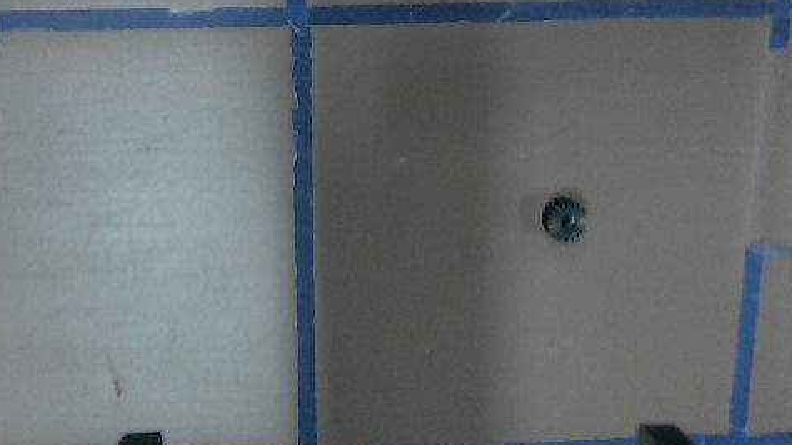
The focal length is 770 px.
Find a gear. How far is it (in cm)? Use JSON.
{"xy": [566, 214], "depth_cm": 40.2}
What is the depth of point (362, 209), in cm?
40.6
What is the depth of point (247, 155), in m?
0.398
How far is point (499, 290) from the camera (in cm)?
41.7
